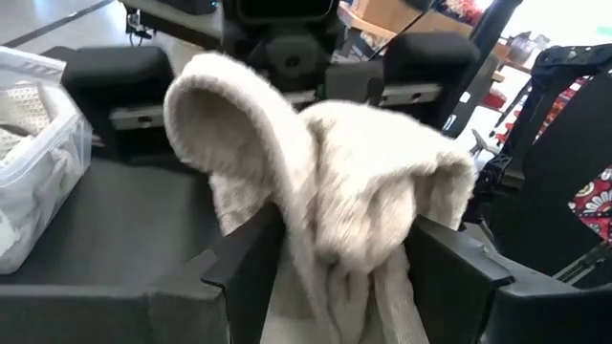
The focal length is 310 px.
Break down the path from the hand to the white towel at (356, 170) into its three gripper-frame parts. (Unit: m) Answer: 0.003 m to the right, 0.028 m up and 0.017 m back
